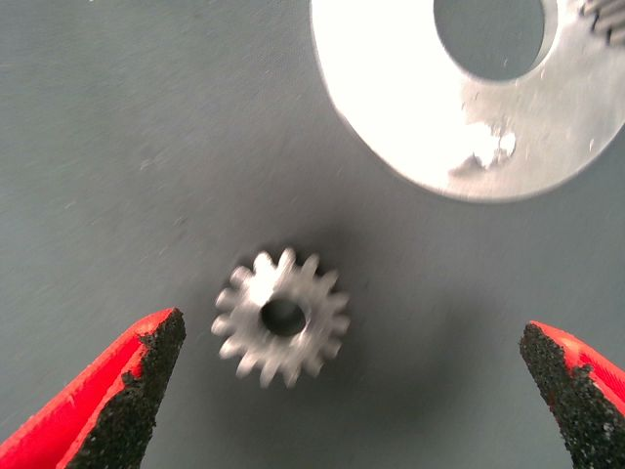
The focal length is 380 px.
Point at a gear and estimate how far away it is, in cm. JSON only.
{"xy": [285, 282], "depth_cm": 11.7}
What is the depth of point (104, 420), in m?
0.06
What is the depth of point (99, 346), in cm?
13.2
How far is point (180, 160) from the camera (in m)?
0.13
